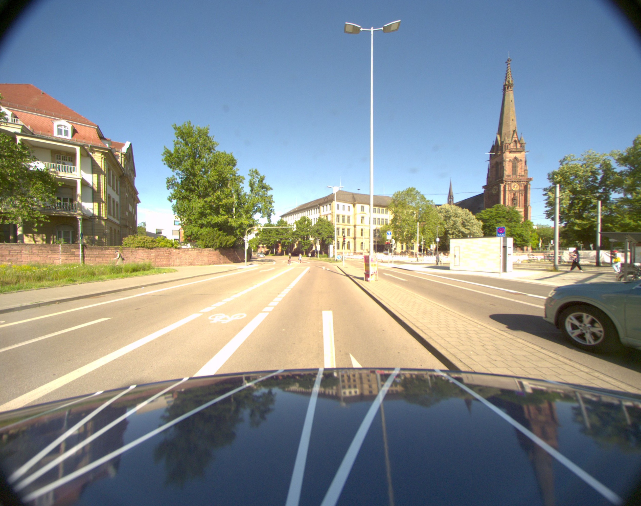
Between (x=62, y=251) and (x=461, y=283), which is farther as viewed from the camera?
(x=62, y=251)

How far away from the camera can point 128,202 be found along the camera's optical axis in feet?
142

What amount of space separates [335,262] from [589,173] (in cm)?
5227

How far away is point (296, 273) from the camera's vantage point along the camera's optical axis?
1889 centimetres

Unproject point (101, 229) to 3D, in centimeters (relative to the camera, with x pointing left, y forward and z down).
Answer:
(2917, 2984, -342)

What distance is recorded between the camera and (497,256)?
17.2 meters

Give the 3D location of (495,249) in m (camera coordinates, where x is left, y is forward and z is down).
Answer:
(-13.37, 17.34, -0.45)

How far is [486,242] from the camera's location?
702 inches

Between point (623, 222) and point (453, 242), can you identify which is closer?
point (453, 242)

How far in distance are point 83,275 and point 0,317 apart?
825cm

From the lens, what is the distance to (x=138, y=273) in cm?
1679

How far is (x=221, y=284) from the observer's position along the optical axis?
12947mm

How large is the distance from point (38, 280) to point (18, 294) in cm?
292

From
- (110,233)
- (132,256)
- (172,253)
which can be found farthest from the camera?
(110,233)

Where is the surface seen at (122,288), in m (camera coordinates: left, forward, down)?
(10.01, 11.28, 1.64)

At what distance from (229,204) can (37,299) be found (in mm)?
25049

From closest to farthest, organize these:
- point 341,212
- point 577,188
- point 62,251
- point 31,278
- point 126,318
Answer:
1. point 126,318
2. point 31,278
3. point 62,251
4. point 577,188
5. point 341,212

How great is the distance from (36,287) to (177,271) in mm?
9506

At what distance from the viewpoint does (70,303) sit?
8.35 meters

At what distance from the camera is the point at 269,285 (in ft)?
40.5

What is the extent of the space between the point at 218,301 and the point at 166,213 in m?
85.2

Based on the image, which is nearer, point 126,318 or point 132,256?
point 126,318

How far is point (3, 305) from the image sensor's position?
7.50 metres
